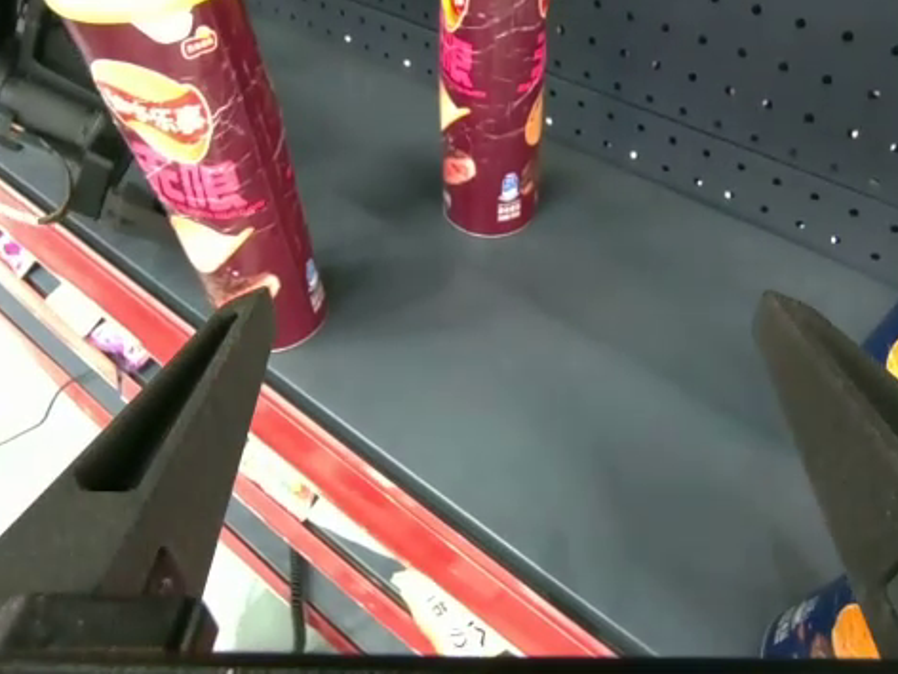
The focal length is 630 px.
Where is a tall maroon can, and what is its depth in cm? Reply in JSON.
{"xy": [164, 39], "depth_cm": 21.6}
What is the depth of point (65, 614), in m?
0.061
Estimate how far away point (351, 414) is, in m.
0.335
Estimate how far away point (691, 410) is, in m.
0.333
